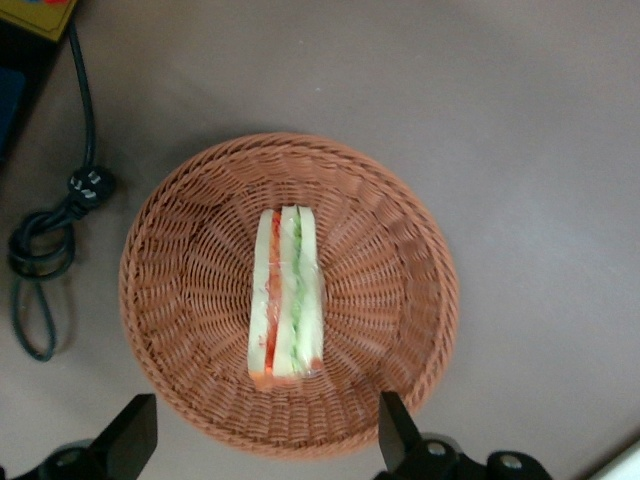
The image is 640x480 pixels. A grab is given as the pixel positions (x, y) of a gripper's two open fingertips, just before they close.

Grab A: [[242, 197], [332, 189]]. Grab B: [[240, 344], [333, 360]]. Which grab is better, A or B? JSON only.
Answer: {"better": "B", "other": "misses"}

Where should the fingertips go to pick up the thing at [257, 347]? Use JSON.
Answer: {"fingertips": [[243, 332], [327, 328]]}

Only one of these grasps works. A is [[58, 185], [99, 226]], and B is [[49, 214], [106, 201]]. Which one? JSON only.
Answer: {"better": "A", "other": "too_narrow"}

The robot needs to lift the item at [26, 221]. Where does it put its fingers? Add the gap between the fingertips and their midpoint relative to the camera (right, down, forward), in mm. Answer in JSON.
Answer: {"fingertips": [[60, 199], [83, 227]], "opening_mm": 35, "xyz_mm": [-249, -31, 383]}

